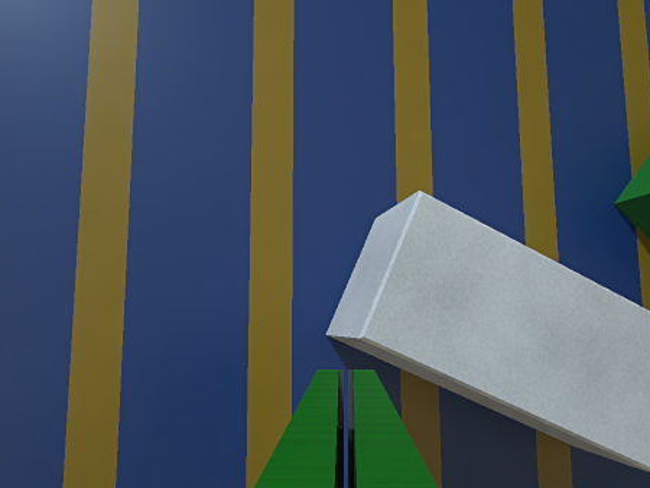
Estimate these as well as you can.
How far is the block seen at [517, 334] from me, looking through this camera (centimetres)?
It's about 13 cm away.
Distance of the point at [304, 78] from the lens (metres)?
It's roughly 0.16 m from the lens.
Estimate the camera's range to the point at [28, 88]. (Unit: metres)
Depth: 0.15 m.
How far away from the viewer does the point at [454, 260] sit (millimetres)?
The camera is 125 mm from the point at [454, 260].
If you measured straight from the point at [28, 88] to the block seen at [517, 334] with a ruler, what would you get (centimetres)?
About 15 cm apart.
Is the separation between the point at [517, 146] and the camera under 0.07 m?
no
